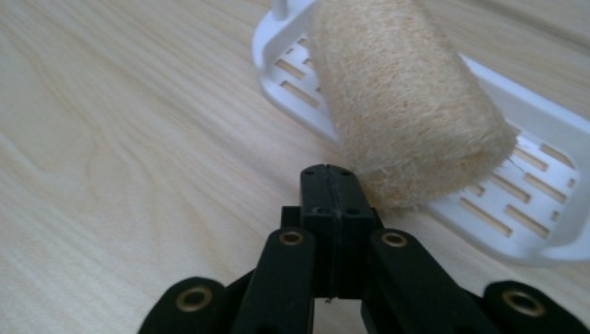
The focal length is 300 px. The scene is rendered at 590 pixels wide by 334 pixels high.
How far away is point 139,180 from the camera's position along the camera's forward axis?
0.133 metres

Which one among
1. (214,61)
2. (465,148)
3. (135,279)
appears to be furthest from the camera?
(214,61)

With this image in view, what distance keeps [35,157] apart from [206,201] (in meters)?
0.085

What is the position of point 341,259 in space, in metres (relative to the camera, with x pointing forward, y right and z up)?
(0.077, 0.012, -0.023)

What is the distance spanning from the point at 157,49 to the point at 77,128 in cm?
5.8

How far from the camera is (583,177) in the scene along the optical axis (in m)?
0.123

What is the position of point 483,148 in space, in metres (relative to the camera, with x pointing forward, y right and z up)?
(0.092, 0.058, 0.006)

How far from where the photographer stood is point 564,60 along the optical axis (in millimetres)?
152

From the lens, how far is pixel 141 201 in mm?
129

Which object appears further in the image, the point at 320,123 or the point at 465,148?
the point at 320,123

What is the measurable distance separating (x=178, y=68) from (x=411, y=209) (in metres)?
0.132

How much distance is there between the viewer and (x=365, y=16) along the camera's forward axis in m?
0.106

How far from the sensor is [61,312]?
113 millimetres

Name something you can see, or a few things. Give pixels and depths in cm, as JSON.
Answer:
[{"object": "white rack", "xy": [550, 131], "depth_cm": 12.8}]

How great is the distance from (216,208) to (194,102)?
5.6 cm

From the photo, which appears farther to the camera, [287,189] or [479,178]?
[287,189]

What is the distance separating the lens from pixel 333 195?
0.281 feet

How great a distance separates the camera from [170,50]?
16.2cm
